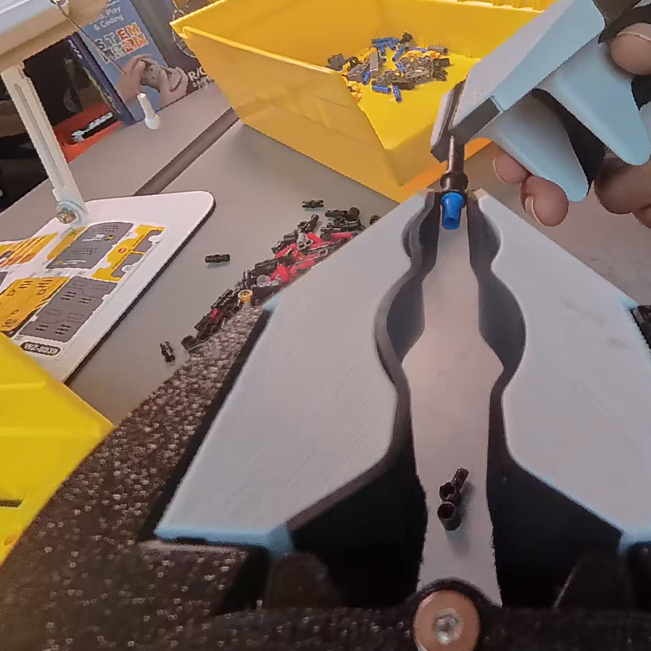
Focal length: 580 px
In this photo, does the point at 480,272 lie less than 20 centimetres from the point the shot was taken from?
Yes.
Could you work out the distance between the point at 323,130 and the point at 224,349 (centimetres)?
Approximately 33.9 centimetres.
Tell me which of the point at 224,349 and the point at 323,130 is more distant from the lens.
The point at 323,130 is the farther one.
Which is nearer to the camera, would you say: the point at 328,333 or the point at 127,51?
Should be the point at 328,333.
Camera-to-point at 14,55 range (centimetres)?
The point at 14,55 sits about 38.6 centimetres away.
